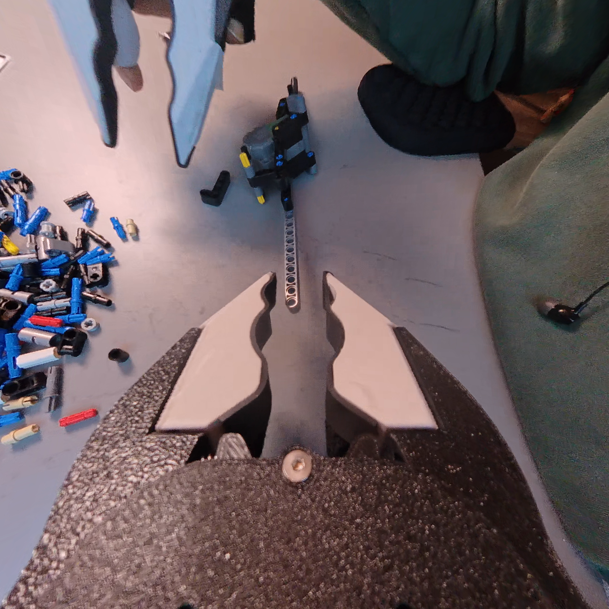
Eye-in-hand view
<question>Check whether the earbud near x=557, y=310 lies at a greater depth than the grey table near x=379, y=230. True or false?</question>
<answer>false</answer>
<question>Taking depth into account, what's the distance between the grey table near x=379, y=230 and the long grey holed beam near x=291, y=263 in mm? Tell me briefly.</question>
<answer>roughly 97 millimeters</answer>
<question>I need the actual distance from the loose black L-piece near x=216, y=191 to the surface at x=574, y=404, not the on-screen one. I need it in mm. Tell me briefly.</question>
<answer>Close to 279 millimeters.</answer>
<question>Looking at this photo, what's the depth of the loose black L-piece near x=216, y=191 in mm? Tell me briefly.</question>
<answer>Its depth is about 197 millimeters.</answer>
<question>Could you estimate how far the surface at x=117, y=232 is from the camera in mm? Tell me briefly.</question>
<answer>179 millimeters.</answer>
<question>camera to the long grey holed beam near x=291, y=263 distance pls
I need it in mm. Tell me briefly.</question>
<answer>The depth is 172 millimeters.</answer>
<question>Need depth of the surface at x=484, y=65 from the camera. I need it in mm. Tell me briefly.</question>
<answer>About 257 millimeters from the camera.</answer>
